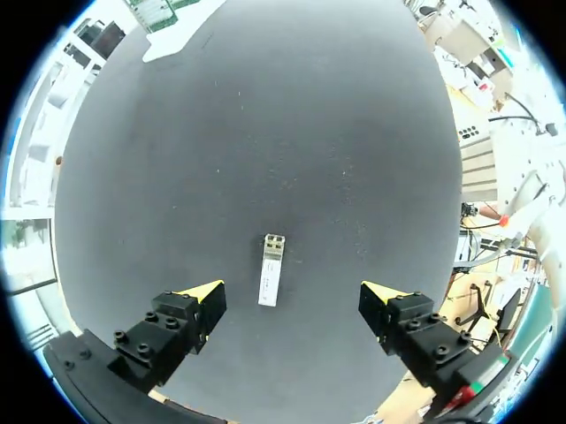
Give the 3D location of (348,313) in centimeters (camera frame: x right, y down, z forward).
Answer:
(4.6, 8.0, 13.4)

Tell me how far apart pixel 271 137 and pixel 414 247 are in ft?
0.503

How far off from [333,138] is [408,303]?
0.415 ft

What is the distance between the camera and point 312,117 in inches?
5.42

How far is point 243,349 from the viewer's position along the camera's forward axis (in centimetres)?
13.1

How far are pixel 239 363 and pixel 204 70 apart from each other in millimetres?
299

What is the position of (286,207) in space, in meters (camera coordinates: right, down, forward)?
(-0.004, -0.006, 0.135)

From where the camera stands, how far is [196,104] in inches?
5.34

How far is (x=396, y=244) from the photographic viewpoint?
0.137 metres

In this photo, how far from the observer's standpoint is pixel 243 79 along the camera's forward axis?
137mm

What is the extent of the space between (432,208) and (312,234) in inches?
4.70

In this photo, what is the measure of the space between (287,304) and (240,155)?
0.122 m

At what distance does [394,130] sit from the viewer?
0.139 meters

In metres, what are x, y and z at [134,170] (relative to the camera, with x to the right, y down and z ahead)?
(-0.157, -0.046, 0.133)

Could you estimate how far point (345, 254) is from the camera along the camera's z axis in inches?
5.32

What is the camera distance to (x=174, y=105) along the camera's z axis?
5.32 inches

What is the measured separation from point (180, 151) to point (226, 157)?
0.153 ft

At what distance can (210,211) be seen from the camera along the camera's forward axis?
134 millimetres
